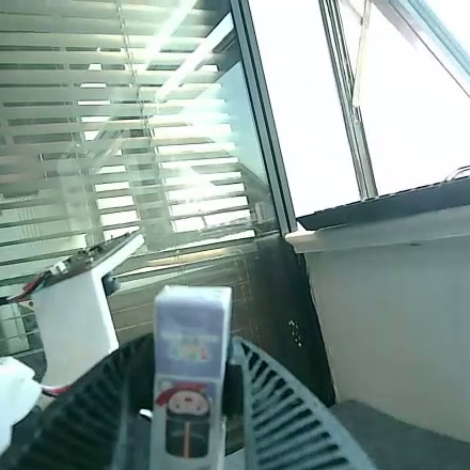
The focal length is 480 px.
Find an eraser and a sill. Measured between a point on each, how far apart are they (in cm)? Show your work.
Eraser: at (191, 386), depth ≈ 11.2 cm
Sill: at (420, 202), depth ≈ 49.3 cm
Gap in the image plane ≈ 22.9 cm
Depth gap = 49.3 - 11.2 = 38.1 cm
Total distance = √(gap in the image plane² + depth gap²) = √(22.9² + 38.1²) = 44.5 cm
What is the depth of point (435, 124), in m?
0.91
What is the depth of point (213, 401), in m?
0.11
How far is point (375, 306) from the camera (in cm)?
63.3
